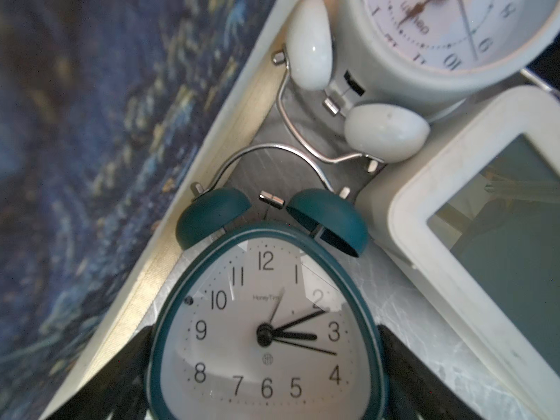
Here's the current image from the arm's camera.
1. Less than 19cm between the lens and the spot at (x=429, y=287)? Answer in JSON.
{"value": true}
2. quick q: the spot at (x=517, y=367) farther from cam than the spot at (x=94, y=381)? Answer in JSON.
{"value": true}
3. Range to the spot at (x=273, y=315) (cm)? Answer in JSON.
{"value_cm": 9}
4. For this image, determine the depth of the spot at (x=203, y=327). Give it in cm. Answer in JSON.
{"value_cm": 9}
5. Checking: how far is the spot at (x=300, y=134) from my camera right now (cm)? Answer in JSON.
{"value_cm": 13}
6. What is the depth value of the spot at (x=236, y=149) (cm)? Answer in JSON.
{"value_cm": 13}
